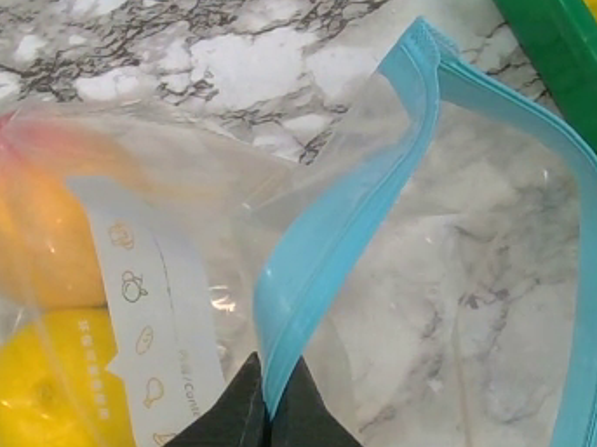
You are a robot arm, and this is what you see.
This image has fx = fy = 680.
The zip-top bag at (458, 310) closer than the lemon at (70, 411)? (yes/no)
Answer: No.
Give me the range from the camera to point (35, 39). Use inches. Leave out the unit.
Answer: 13.8
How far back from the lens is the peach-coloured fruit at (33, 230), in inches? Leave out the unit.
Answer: 9.9
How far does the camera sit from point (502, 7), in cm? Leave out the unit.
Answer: 37.1
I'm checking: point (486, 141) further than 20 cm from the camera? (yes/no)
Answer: Yes.
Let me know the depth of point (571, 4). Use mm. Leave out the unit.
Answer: 309
